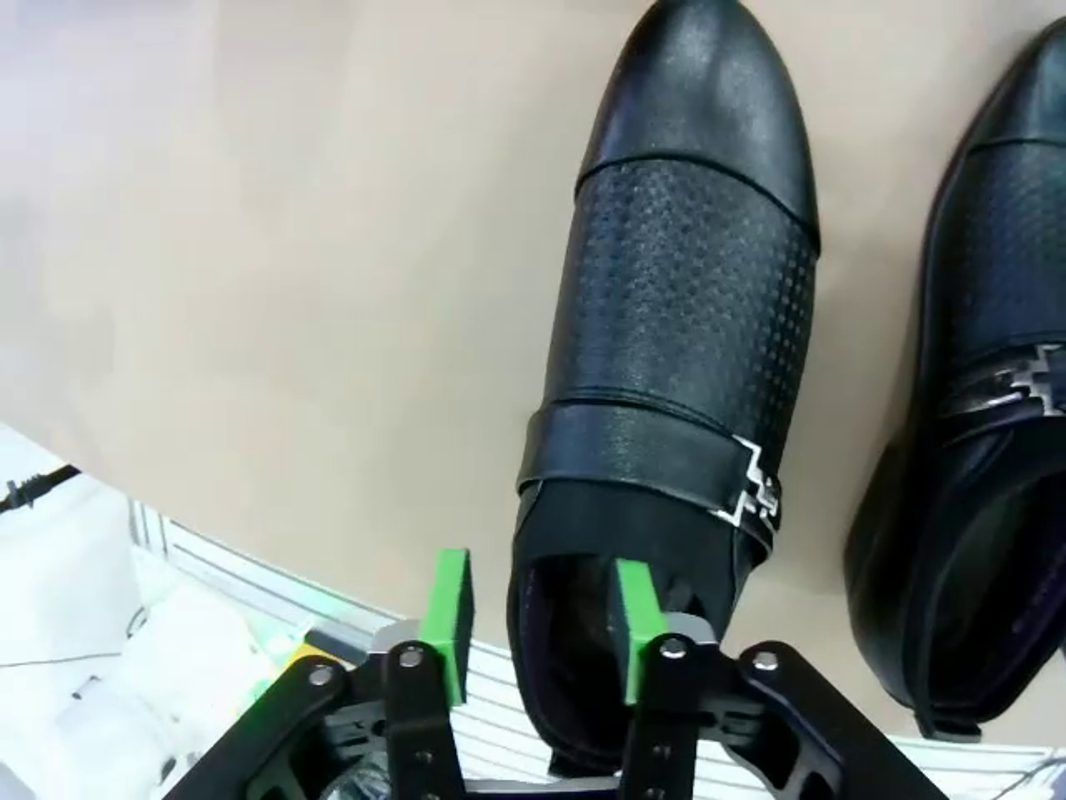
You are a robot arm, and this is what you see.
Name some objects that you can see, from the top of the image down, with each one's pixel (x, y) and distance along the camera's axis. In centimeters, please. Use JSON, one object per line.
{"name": "black leather shoe", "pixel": [657, 437], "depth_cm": 15.3}
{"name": "black leather shoe", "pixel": [956, 549], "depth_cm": 14.4}

